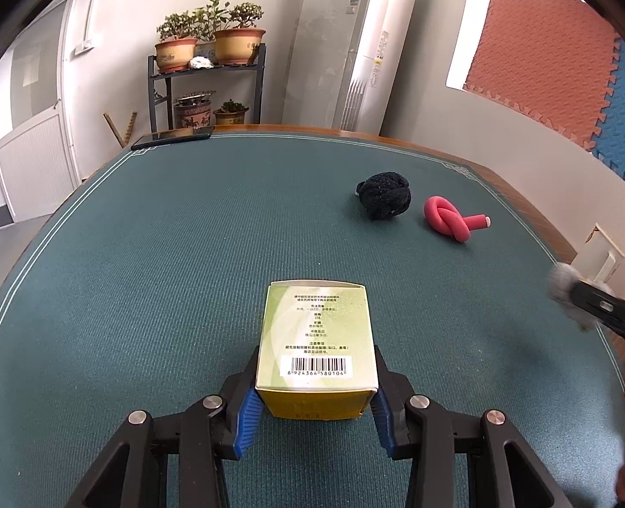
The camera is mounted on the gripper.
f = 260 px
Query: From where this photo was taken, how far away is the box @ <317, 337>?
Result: approx. 9.6 centimetres
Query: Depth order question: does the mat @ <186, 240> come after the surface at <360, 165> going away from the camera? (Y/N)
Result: N
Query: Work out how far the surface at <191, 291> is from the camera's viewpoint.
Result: approx. 16.2 centimetres
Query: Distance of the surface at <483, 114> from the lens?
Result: approx. 65.1 centimetres
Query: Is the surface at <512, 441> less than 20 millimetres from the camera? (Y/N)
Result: N
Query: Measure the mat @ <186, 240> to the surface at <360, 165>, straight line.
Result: approx. 27.8 centimetres
